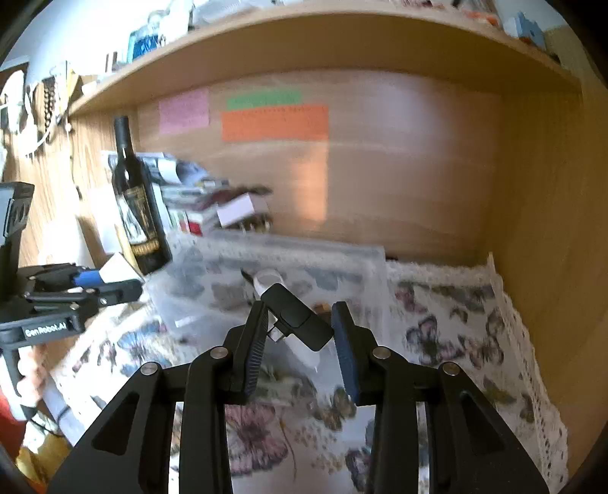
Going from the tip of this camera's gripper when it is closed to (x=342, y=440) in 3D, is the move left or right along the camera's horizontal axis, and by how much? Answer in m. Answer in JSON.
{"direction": "right", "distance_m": 0.037}

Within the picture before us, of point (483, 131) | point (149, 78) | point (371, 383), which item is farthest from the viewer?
point (483, 131)

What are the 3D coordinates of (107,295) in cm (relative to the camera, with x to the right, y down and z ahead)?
(-14.1, 3.2, 12.9)

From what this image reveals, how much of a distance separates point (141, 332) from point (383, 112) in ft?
1.577

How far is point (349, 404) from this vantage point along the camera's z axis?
183 millimetres

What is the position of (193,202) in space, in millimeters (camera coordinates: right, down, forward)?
(-173, -82, 355)

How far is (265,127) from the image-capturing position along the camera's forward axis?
0.374m

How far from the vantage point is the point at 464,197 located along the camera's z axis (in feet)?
1.088

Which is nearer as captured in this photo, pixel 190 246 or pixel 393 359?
pixel 393 359

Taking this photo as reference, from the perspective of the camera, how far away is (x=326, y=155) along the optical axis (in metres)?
0.375

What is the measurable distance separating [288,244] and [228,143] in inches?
9.27

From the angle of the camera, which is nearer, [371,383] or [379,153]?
[371,383]

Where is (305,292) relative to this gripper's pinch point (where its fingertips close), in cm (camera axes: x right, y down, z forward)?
(0.9, 2.0, 19.9)

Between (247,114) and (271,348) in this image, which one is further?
(247,114)

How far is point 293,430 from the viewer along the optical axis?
16.1 centimetres

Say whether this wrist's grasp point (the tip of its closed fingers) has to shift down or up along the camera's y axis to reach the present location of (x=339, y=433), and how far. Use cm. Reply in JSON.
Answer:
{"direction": "down", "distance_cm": 12.1}

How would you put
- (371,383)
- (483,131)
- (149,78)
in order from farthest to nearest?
(483,131) > (149,78) > (371,383)

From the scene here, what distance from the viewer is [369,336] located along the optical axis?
9.0 cm

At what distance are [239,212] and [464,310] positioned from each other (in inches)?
15.37

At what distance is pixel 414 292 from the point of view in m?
0.315

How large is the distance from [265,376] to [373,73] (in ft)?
1.449

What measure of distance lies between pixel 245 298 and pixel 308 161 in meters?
0.250

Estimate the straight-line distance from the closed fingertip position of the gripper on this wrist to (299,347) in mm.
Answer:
109

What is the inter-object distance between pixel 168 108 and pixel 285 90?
27.1 centimetres

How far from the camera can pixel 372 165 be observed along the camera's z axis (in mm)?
362

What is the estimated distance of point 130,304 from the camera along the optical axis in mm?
289

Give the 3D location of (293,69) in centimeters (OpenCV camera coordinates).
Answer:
(-0.8, -30.0, 30.1)
